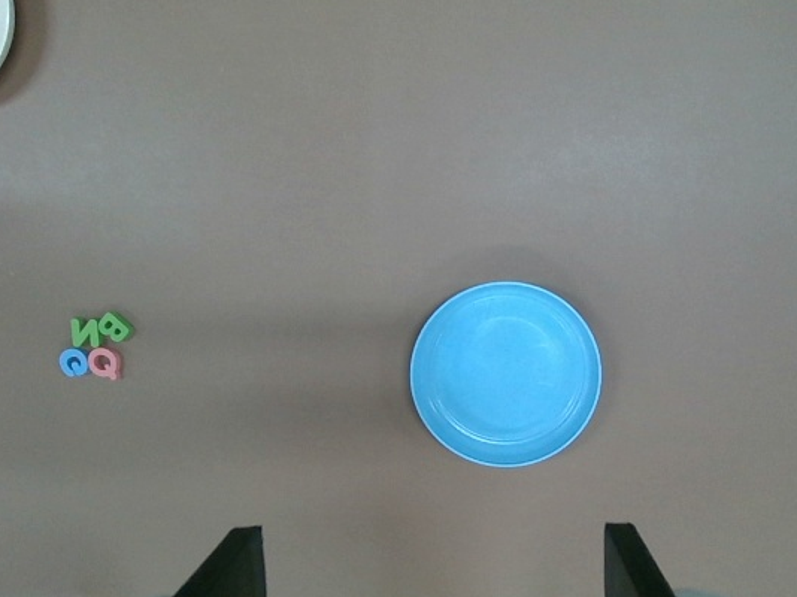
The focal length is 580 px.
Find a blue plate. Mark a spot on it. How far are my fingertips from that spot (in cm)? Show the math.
Where the fingertips would meet: pixel (434, 535), depth: about 16.4 cm
Blue plate: pixel (505, 373), depth: about 62.0 cm
Ahead = object depth - fingertip depth = 62.0 - 16.4 = 45.6 cm
Right of the fingertips: about 4.6 cm
Down from the fingertips: about -0.7 cm
Distance = sqrt(ahead^2 + right^2 + down^2) = sqrt(45.6^2 + 4.6^2 + (-0.7)^2) = 45.8 cm
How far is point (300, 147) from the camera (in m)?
0.59
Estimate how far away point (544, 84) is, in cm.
57.1
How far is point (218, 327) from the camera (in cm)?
62.8
